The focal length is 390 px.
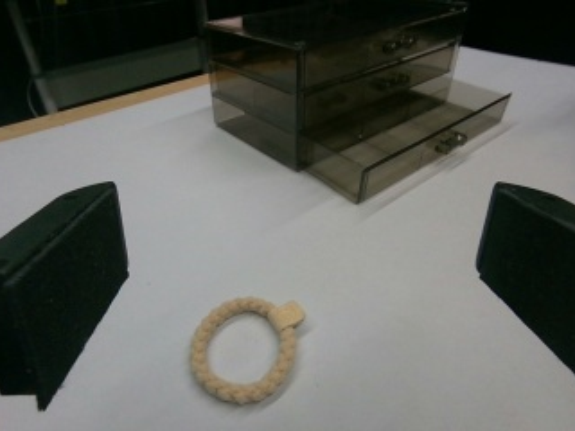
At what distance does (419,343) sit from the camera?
0.206 meters

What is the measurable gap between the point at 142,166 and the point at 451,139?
285mm

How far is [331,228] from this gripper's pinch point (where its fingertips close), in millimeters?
176

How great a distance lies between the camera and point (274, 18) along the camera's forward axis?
406 millimetres

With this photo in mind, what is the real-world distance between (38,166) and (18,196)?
5.0cm

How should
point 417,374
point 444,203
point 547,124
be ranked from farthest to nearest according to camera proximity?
1. point 547,124
2. point 444,203
3. point 417,374

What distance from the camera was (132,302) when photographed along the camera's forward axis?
0.233 meters

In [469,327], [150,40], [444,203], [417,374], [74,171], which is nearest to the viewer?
[417,374]

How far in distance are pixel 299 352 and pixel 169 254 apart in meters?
0.118

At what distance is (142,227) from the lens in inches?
11.49

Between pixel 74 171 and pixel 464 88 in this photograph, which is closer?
pixel 74 171

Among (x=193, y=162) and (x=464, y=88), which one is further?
(x=464, y=88)

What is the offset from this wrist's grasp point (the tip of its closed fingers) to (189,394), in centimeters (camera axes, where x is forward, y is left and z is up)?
(7.4, 5.3, -8.4)

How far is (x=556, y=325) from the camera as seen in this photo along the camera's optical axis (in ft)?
0.239

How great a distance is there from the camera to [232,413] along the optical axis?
17.8 centimetres

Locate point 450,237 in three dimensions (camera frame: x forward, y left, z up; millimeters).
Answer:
(274, -112, -16)

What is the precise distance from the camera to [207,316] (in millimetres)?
215

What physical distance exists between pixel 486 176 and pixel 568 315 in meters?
0.297

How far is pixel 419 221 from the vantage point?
29.0 centimetres

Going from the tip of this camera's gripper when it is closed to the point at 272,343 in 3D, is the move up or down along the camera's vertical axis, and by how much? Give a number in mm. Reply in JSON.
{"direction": "down", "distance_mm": 67}

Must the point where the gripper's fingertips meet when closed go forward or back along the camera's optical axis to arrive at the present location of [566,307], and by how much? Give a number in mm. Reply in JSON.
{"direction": "back", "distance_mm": 42}

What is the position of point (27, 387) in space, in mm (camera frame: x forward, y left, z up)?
(61, 42, -28)

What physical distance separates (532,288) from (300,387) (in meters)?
0.137

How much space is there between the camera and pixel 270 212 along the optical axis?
303mm

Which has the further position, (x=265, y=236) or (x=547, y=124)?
(x=547, y=124)

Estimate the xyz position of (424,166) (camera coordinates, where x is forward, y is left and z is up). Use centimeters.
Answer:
(35.2, -12.2, 4.4)

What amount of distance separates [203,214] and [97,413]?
0.517 feet
